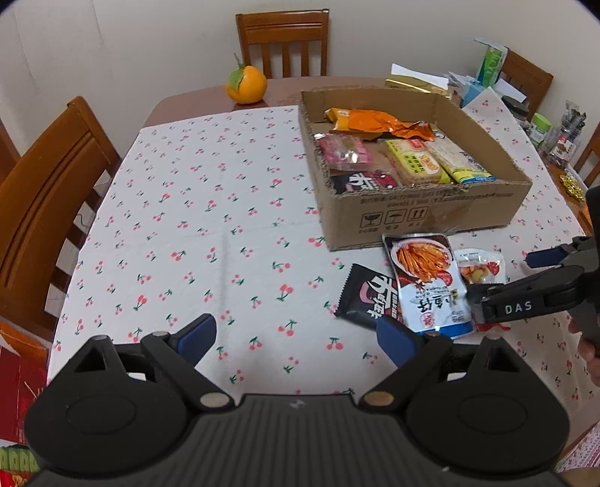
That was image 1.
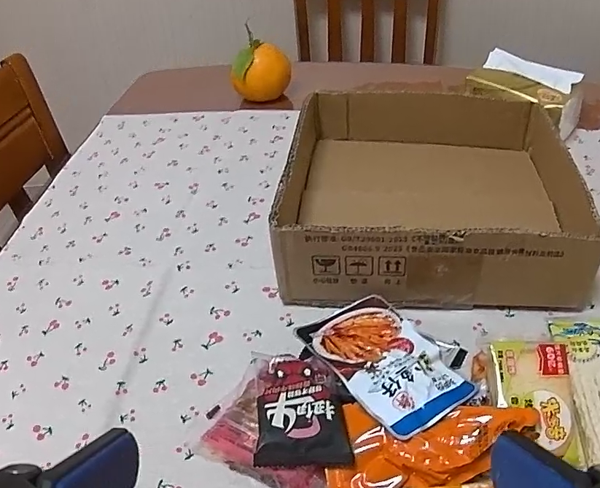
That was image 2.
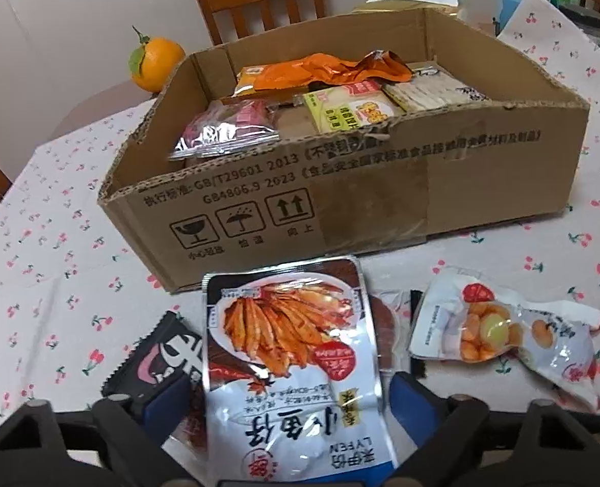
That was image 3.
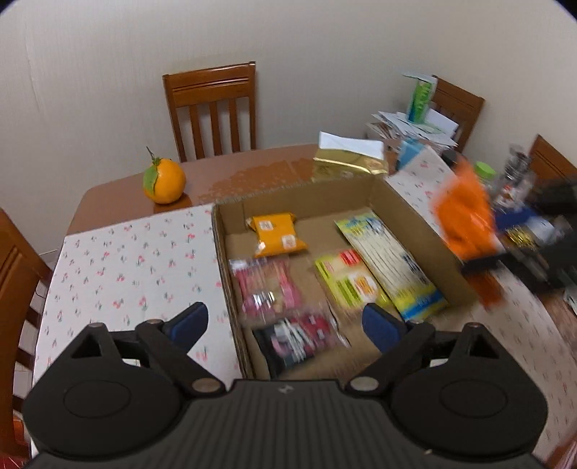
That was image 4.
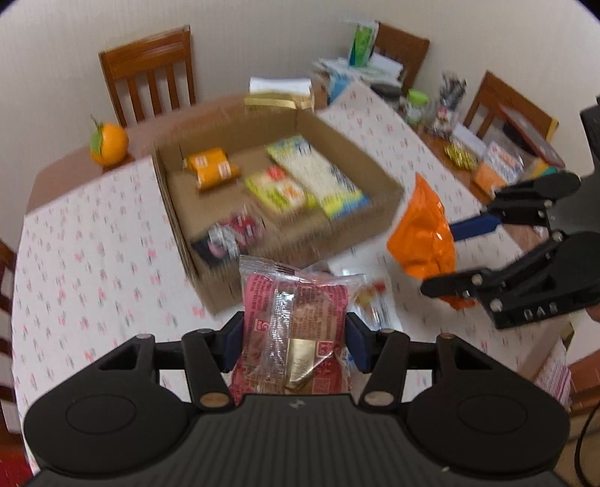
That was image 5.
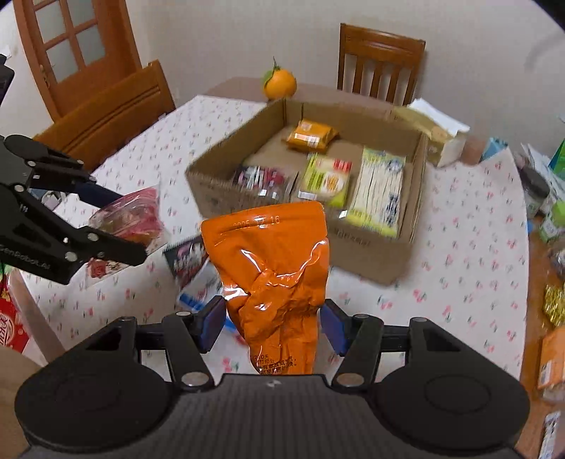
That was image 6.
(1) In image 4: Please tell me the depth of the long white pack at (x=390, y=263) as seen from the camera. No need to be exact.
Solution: 318 mm
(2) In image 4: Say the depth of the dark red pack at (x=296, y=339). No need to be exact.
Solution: 250 mm
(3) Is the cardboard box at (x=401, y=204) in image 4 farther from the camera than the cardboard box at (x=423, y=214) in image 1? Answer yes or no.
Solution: yes
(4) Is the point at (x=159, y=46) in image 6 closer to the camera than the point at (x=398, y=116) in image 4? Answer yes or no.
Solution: no
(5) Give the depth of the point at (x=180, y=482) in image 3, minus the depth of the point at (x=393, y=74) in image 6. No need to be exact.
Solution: -854 mm
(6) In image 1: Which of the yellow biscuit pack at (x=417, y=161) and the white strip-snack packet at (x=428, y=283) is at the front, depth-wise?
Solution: the white strip-snack packet
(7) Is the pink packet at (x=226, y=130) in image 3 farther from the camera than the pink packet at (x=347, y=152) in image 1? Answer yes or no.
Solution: no
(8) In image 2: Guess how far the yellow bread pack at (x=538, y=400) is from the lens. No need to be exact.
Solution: 310 mm
